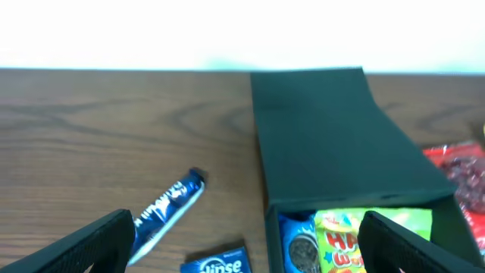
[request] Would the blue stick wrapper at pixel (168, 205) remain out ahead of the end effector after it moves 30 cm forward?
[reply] No
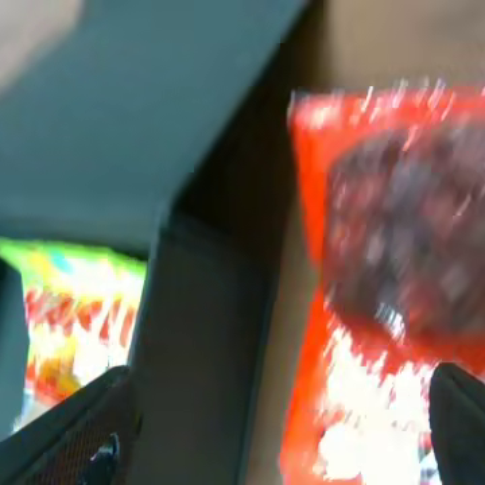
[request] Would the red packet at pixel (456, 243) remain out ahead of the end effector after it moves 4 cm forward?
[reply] Yes
